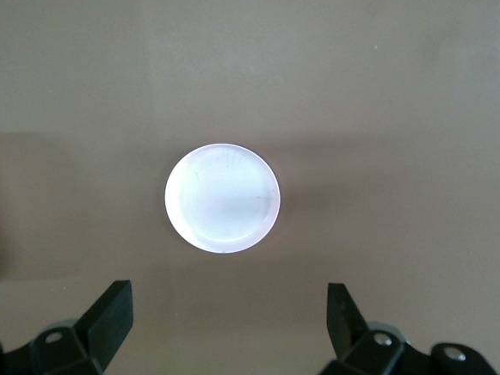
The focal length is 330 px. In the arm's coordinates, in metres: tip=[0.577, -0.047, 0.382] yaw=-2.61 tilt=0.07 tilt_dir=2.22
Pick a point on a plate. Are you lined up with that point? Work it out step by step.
Plate: pixel (221, 190)
Going straight down, the gripper lands at: (244, 163)
Gap right in the picture ≈ -0.039 m
Gap up in the picture ≈ -0.046 m
Picture right, in the arm's axes = (cos(yaw), sin(yaw)) = (cos(-2.61), sin(-2.61)) = (-0.862, -0.507)
Picture up, in the arm's axes = (-sin(yaw), cos(yaw)) = (0.507, -0.862)
Move = gap right · picture right + gap up · picture up = -0.039 · (-0.862, -0.507) + (-0.046) · (0.507, -0.862) = (0.010, 0.059) m
Target = tip + move = (0.577, -0.047) + (0.010, 0.059) = (0.587, 0.012) m
Distance to move = √(0.010² + 0.059²) = 0.060 m
Lined up (within 0.02 m)? 0.060 ≥ 0.02, so no
